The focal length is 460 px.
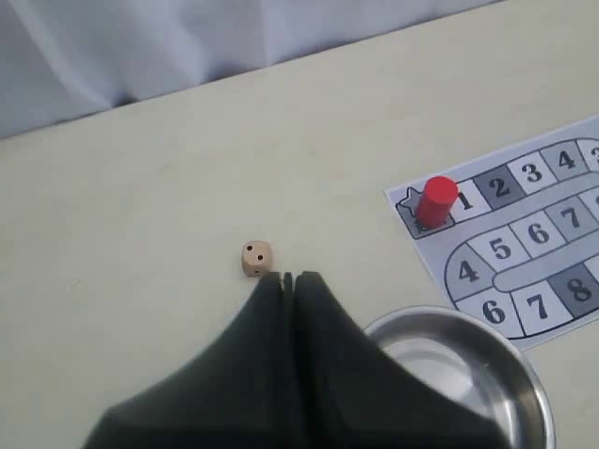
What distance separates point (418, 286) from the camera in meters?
0.490

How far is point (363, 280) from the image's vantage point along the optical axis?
495 millimetres

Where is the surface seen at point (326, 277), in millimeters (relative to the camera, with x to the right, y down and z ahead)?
(29, 56, 498)

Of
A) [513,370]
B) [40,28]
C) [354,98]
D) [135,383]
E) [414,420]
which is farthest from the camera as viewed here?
[354,98]

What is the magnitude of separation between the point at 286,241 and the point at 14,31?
0.363 metres

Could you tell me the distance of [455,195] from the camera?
0.475 meters

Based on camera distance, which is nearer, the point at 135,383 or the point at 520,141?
the point at 135,383

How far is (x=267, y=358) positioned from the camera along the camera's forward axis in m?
0.075

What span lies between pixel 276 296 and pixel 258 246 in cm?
38.7

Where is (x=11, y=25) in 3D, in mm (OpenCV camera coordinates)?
(-298, -206, 475)

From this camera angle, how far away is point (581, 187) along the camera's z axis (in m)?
0.537

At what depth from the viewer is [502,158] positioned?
559 mm

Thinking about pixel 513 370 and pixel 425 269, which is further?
pixel 425 269

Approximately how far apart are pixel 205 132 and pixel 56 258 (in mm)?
228

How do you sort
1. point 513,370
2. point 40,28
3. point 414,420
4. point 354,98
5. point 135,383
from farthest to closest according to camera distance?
point 354,98
point 40,28
point 135,383
point 513,370
point 414,420

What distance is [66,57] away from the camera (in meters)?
0.530

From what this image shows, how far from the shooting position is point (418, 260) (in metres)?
0.504

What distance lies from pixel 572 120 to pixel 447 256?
10.04 inches

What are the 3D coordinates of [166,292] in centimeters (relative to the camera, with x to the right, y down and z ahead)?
(-14.1, 7.2, 49.7)

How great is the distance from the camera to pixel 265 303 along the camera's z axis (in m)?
0.096

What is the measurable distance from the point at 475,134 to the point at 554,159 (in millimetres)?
94

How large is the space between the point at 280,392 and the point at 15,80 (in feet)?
1.969

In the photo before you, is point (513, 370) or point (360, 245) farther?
point (360, 245)
